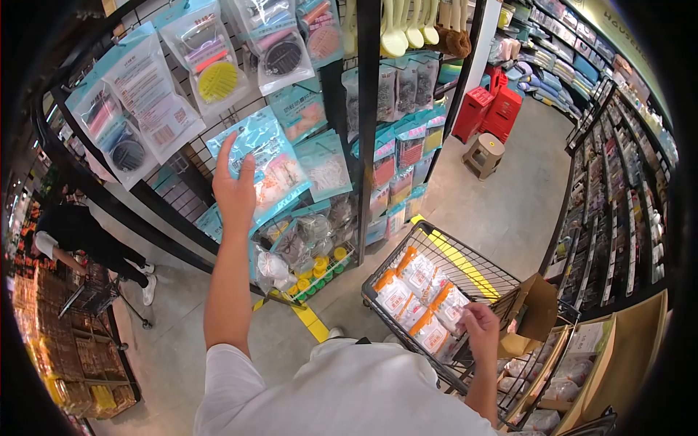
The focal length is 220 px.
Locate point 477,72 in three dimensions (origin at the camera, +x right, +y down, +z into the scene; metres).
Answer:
(1.182, -1.256, 1.383)

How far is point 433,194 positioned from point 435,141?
0.89 meters

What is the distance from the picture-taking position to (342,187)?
646 mm

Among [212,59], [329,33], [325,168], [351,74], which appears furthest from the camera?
[325,168]

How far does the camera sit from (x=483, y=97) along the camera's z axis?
147.2 cm

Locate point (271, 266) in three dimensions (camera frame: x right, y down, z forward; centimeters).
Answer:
(-22.0, 15.6, 66.3)

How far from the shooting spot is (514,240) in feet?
4.86

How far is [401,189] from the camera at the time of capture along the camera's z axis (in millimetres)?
977

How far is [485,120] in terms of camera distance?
1.83 metres

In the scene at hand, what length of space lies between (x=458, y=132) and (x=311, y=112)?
6.296ft

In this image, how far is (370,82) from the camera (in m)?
0.38

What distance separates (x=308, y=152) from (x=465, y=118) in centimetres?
181.3

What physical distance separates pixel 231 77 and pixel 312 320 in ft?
4.28

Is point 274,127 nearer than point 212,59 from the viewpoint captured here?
No

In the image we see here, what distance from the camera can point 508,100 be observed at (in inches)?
57.60

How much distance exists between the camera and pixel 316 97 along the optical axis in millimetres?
463

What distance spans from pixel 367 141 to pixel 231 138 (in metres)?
0.33

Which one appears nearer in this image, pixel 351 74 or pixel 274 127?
pixel 274 127

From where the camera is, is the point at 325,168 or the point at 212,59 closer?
the point at 212,59

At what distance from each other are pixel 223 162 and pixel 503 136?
2.48 m

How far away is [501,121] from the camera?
1.67m

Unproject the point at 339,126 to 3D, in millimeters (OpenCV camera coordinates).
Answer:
(-7, -250, 585)

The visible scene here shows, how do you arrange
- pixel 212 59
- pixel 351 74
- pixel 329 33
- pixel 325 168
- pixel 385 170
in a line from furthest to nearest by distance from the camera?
1. pixel 385 170
2. pixel 325 168
3. pixel 351 74
4. pixel 329 33
5. pixel 212 59
